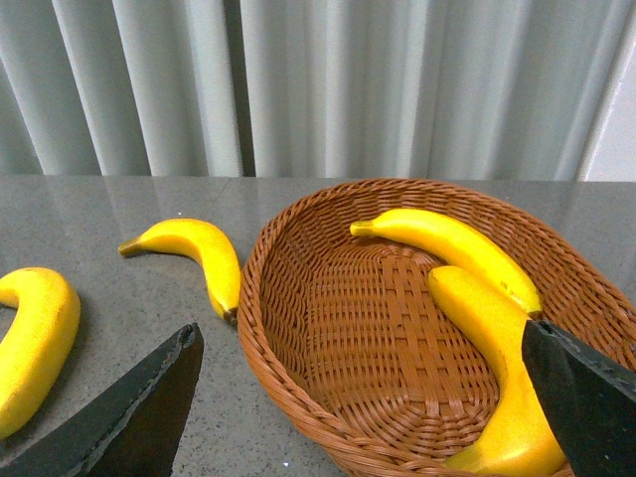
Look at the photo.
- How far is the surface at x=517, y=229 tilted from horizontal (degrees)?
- approximately 68 degrees
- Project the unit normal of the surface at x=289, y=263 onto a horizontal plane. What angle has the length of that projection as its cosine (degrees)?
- approximately 27 degrees
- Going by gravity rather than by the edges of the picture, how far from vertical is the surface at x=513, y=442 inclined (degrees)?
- approximately 73 degrees
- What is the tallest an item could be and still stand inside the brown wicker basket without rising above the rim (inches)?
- approximately 2.3 in
